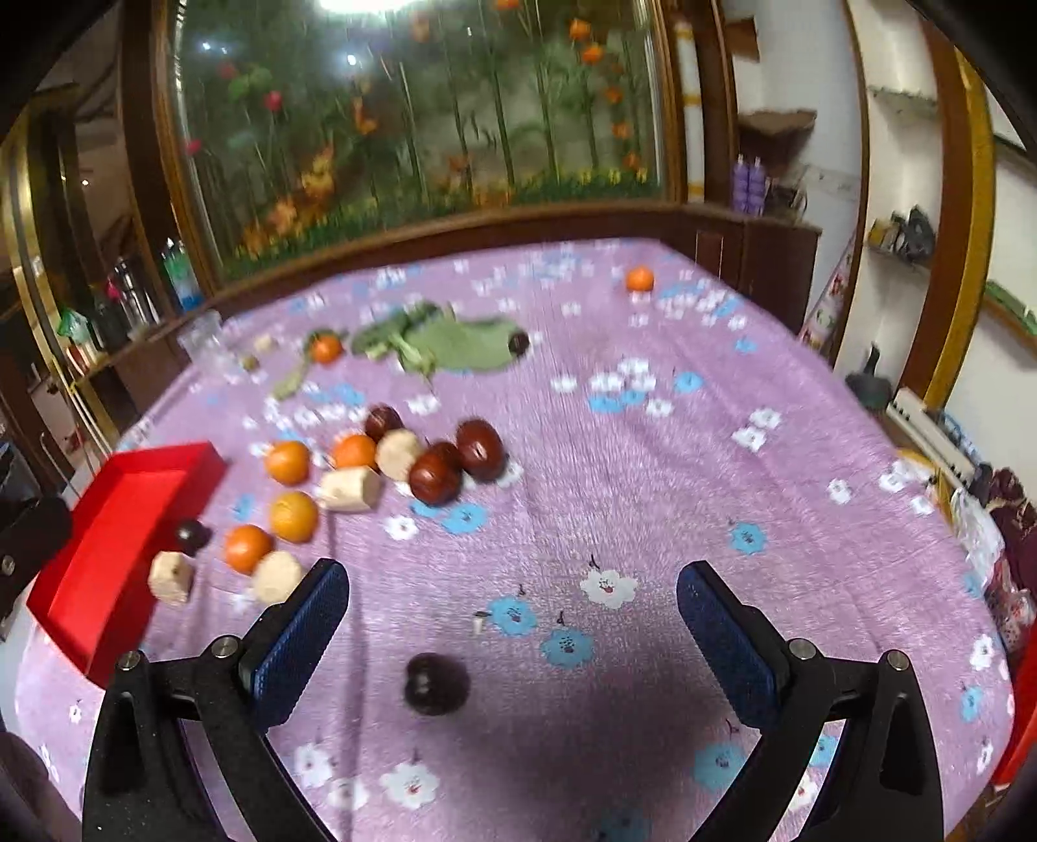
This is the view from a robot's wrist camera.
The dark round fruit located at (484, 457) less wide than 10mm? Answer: No
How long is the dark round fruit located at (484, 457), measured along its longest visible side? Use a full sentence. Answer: In real life, the dark round fruit located at (484, 457) is about 40mm long.
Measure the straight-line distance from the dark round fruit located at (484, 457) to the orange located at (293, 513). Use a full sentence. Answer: A straight line from the dark round fruit located at (484, 457) to the orange located at (293, 513) would be 124mm long.
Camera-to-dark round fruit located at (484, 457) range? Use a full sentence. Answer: The distance between the camera and the dark round fruit located at (484, 457) comes out to 235mm.
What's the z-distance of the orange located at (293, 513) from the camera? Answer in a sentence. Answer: The distance between the camera and the orange located at (293, 513) comes out to 216mm.
